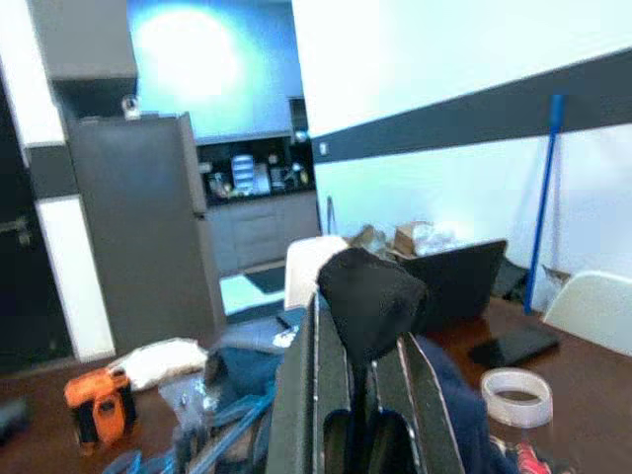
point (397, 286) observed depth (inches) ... 3.6
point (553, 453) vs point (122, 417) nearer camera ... point (553, 453)
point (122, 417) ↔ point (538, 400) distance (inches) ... 21.9
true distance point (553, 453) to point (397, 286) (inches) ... 18.2
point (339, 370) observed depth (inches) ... 3.0
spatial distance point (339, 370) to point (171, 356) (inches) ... 28.2
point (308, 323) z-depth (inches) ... 3.4
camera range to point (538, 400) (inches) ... 19.4
